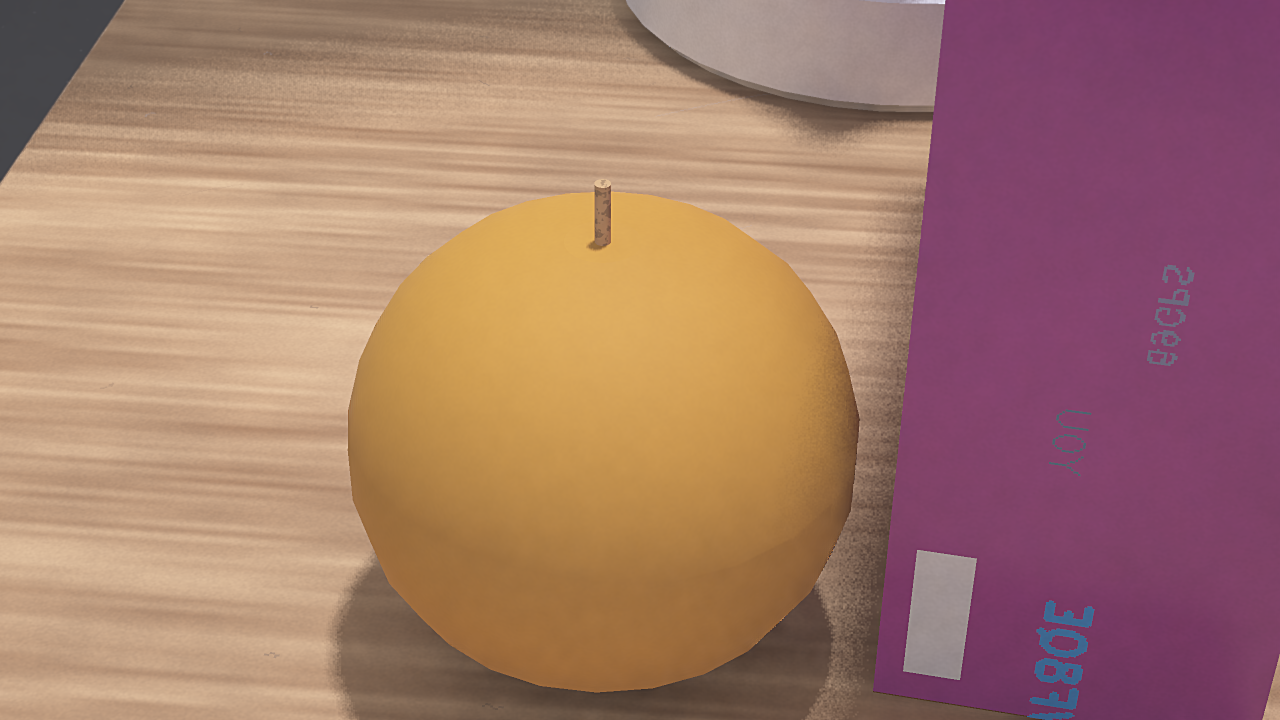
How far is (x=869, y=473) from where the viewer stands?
38.2 cm

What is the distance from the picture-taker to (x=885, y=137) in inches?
19.12

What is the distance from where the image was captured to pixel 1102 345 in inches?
11.28

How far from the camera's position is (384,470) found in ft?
0.999

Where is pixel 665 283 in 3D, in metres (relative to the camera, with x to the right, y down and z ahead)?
(0.004, -0.011, 0.300)

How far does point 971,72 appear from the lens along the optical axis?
0.266 metres

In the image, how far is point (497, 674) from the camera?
0.339m

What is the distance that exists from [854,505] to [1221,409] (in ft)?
0.324

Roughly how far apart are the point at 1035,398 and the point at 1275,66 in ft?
0.201

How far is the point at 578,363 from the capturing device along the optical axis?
291 millimetres

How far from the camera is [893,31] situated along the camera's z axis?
479 millimetres

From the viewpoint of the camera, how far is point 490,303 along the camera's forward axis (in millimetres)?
300

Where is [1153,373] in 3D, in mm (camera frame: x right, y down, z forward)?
(73, 2, 287)

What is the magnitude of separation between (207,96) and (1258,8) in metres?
0.308

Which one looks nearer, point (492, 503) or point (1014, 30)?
point (1014, 30)

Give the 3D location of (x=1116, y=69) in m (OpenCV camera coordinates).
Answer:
(0.062, -0.038, 0.262)

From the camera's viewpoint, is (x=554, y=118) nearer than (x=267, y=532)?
No

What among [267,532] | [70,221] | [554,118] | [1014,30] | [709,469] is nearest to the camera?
[1014,30]

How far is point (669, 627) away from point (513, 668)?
0.029 metres

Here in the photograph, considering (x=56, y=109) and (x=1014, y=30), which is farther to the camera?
(x=56, y=109)

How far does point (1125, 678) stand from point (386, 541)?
11.8 cm

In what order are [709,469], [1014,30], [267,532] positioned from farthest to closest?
[267,532] > [709,469] > [1014,30]

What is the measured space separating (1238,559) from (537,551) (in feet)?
0.344
